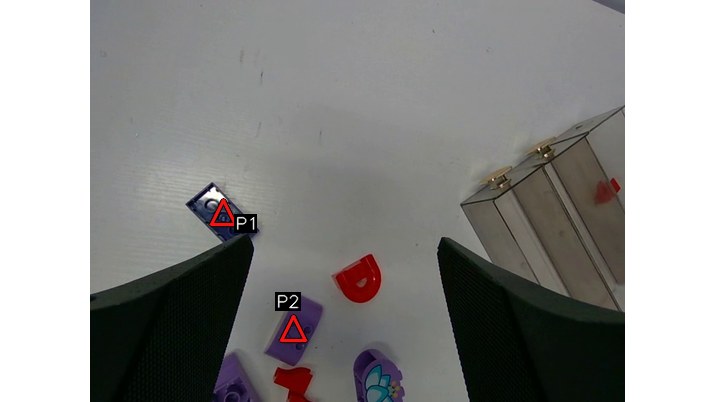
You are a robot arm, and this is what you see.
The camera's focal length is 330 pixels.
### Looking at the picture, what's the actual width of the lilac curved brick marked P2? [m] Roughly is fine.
0.03 m.

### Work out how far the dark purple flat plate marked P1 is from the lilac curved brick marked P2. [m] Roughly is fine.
0.13 m.

